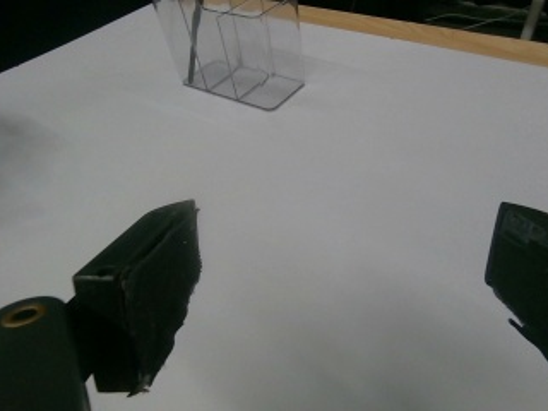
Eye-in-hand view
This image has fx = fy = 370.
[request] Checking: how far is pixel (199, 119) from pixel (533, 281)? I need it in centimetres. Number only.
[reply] 32.7
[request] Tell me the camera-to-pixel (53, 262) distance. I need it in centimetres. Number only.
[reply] 26.3
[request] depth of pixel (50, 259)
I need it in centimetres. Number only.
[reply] 26.6
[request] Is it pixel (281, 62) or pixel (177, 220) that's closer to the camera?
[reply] pixel (177, 220)
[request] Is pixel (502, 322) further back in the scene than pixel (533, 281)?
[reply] Yes.
